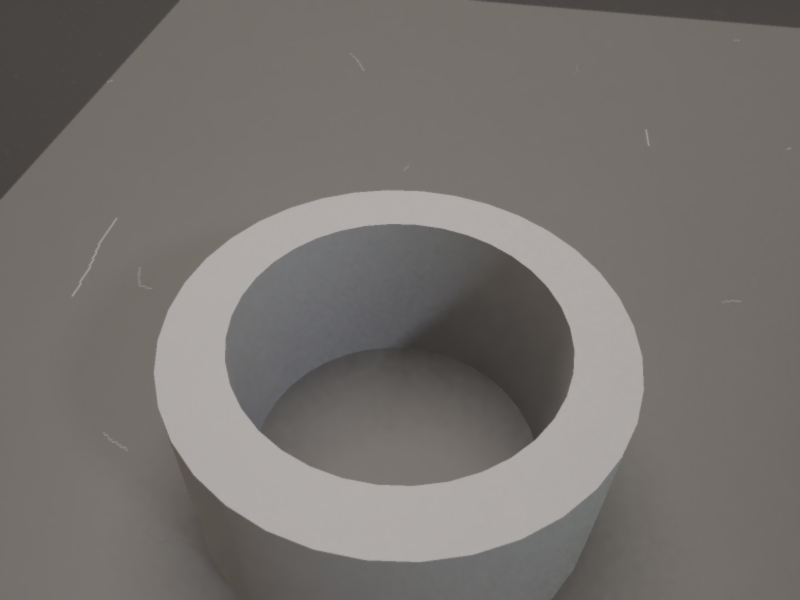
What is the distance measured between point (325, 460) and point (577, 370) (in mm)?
74

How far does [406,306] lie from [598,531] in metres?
0.078

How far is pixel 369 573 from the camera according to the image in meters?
0.126

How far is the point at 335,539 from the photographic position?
0.125 metres

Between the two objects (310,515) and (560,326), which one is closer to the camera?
(310,515)

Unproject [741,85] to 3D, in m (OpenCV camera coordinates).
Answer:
(0.161, -0.101, 0.341)

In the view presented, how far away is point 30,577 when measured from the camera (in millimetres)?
168

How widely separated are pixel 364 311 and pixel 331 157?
0.345ft

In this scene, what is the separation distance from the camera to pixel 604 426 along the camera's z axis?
0.469 ft

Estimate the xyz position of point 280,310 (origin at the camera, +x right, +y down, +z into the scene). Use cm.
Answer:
(-3.1, 0.3, 18.7)

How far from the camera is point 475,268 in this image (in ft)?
0.621

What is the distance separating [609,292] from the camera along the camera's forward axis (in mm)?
170

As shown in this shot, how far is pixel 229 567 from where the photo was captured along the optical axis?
0.512 feet

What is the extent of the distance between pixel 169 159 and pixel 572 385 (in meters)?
0.202

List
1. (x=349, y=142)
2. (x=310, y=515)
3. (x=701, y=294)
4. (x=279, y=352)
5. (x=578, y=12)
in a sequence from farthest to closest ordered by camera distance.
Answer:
(x=578, y=12), (x=349, y=142), (x=701, y=294), (x=279, y=352), (x=310, y=515)

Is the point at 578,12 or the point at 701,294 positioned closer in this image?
the point at 701,294

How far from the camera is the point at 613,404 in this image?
0.147 m

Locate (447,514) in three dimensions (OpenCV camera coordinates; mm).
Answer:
(8, 38, 129)

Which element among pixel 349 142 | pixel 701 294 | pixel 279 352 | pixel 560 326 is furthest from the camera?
pixel 349 142

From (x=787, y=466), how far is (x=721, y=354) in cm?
4.0

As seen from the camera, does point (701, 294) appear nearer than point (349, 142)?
Yes

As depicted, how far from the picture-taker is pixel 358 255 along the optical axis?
19.2 cm

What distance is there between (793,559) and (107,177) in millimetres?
257
